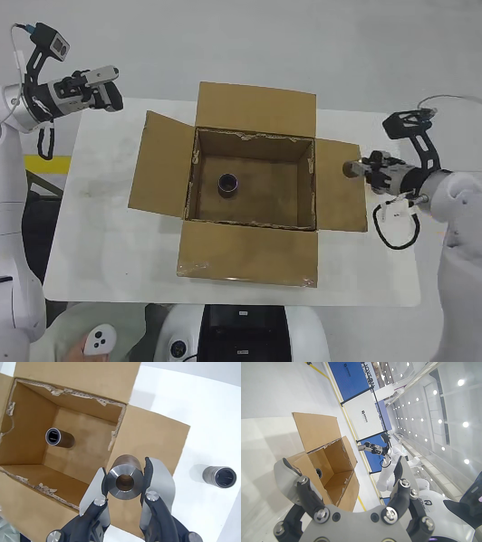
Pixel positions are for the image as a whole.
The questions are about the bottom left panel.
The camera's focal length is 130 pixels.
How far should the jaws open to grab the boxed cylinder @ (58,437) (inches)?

1.9

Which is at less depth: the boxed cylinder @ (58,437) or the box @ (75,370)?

box

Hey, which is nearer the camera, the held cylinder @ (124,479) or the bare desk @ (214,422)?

held cylinder

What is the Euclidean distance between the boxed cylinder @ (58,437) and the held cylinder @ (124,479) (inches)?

12.4

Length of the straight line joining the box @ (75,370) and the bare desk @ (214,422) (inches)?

14.5

